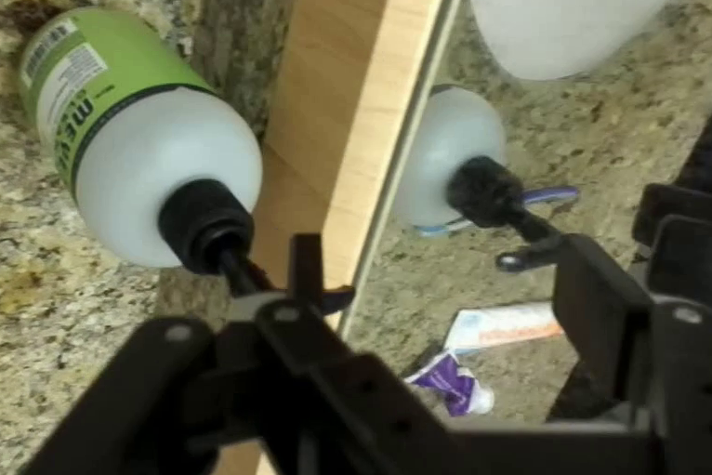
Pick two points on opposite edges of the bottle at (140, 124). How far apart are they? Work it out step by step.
Actual span ≈ 6.0 cm
Opposite edges: (71, 194), (194, 71)
Apparent span = sqrt((194 - 71)^2 + (194 - 71)^2) = 174 px
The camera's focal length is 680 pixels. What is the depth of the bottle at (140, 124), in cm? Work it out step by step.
Depth = focal length * actual span / apparent span = 680 * 6.0 / 174 = 23.4 cm
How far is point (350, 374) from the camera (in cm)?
9.8
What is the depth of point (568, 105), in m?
0.55
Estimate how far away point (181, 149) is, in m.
0.21
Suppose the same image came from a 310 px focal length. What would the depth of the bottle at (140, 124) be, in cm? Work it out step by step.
Depth = focal length * actual span / apparent span = 310 * 6.0 / 174 = 10.7 cm
